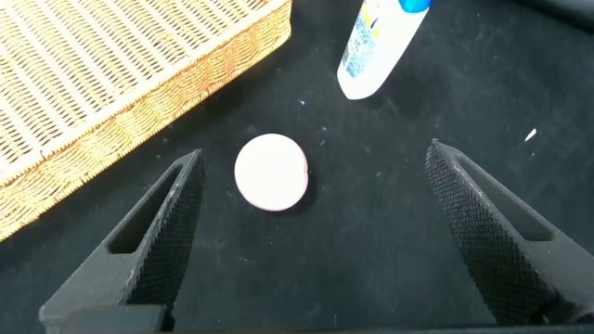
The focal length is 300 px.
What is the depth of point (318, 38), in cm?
35.2
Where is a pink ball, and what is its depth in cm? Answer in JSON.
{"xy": [271, 163], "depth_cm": 26.0}
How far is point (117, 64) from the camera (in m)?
0.248
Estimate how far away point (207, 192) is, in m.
0.286
